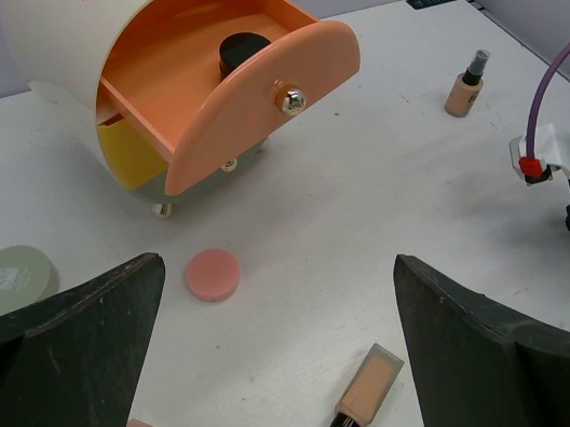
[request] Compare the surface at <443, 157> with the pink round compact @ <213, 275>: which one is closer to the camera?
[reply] pink round compact @ <213, 275>
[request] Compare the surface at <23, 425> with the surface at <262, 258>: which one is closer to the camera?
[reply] surface at <23, 425>
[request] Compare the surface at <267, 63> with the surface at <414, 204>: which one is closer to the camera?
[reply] surface at <267, 63>
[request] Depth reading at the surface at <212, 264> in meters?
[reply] 0.448
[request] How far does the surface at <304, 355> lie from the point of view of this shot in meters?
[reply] 0.414
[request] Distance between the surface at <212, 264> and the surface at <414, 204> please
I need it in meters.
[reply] 0.256
